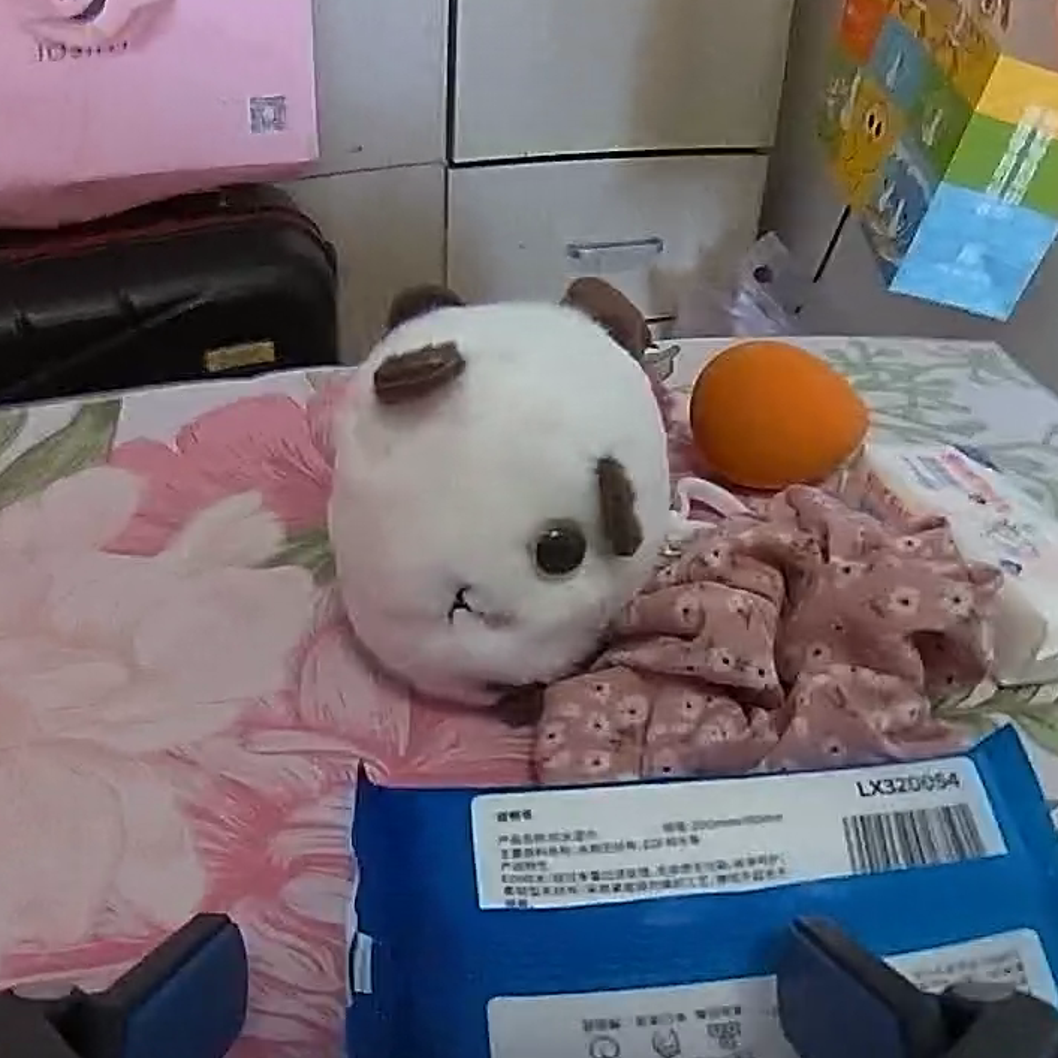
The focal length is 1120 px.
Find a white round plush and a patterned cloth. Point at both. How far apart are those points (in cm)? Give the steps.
White round plush: at (452, 482), depth ≈ 19.3 cm
Patterned cloth: at (801, 638), depth ≈ 21.3 cm
Offset in the image plane ≈ 7.2 cm
Depth offset = 21.3 - 19.3 = 2.0 cm
Straight-line distance = sqrt(offset in the image plane^2 + depth offset^2) = sqrt(7.2^2 + 2.0^2) = 7.5 cm
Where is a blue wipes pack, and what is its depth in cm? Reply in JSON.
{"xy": [567, 1049], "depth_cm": 15.7}
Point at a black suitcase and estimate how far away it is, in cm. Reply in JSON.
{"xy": [228, 280], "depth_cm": 71.1}
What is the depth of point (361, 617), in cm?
21.8
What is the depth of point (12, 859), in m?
0.194
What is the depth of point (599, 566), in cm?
20.4
